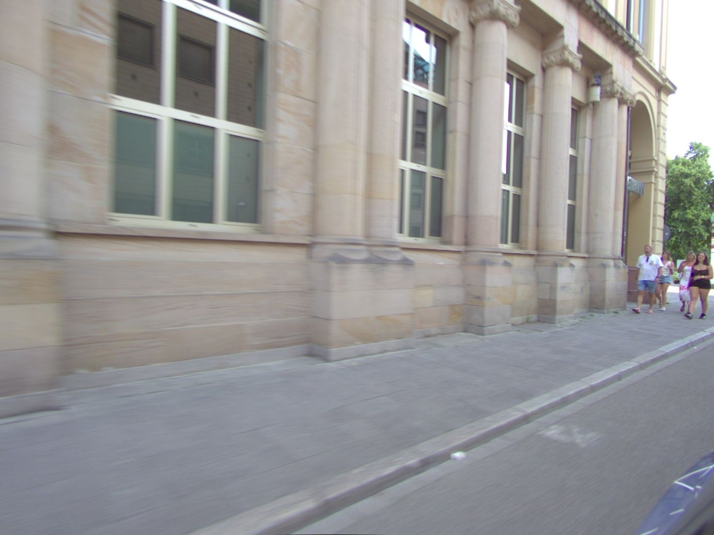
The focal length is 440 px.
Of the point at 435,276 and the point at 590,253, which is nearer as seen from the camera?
the point at 435,276

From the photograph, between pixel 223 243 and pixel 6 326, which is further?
pixel 223 243

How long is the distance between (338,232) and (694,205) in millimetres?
50519

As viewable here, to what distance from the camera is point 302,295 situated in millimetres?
5768

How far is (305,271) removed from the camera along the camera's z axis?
582cm

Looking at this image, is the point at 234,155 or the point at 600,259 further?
the point at 600,259

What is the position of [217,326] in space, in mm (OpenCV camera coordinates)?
(-1590, 643, 4947)

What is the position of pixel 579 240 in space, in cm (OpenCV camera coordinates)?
(592, -69, 1217)

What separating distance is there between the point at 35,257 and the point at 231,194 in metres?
2.42

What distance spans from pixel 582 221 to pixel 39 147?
1214cm

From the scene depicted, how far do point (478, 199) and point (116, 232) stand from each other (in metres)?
6.14

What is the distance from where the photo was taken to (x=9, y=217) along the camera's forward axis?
133 inches

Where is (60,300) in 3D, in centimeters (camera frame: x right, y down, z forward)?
(-273, 30, 394)

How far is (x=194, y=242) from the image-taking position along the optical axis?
4875 millimetres

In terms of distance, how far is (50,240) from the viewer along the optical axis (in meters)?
3.76

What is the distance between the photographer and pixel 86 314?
4069 mm

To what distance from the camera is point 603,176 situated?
12.0 meters

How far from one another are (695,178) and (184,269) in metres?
50.8

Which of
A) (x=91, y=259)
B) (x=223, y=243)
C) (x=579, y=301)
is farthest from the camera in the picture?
(x=579, y=301)

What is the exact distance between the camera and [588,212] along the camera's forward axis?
40.1 feet

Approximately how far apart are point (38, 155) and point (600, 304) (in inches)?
490

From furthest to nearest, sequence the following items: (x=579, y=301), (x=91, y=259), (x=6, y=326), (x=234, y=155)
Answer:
1. (x=579, y=301)
2. (x=234, y=155)
3. (x=91, y=259)
4. (x=6, y=326)

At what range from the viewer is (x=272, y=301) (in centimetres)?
546
